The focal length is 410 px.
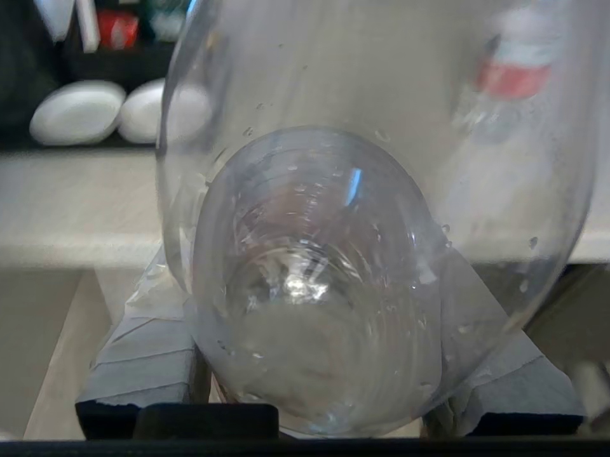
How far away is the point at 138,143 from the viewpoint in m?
0.41

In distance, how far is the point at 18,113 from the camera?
1.388 feet

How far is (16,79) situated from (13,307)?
789 mm

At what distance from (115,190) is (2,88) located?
0.575ft

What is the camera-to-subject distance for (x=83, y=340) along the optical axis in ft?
3.78

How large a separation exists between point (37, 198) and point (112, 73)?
17.6 cm

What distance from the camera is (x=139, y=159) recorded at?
407 mm

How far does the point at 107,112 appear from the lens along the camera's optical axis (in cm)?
44.4

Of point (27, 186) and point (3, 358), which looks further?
point (3, 358)

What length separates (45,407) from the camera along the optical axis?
1035mm

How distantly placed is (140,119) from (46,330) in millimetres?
950

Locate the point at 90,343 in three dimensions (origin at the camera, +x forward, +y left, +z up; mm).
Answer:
(1148, 632, -339)

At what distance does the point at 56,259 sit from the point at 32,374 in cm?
93.2

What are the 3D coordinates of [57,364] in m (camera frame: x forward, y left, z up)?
(1.107, 0.710, -0.392)

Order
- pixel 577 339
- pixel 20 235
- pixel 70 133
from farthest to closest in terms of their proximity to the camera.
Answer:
1. pixel 577 339
2. pixel 70 133
3. pixel 20 235

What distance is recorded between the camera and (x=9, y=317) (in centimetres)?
94.5

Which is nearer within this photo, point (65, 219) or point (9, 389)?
point (65, 219)

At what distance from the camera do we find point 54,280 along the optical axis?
3.732ft

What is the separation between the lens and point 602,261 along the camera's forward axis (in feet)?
1.22

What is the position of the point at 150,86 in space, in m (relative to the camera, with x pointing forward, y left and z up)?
(0.460, 0.179, 0.165)

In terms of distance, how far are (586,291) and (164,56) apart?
0.53m

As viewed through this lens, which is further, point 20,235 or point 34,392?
point 34,392

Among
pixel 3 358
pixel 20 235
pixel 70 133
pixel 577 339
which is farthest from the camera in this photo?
pixel 3 358
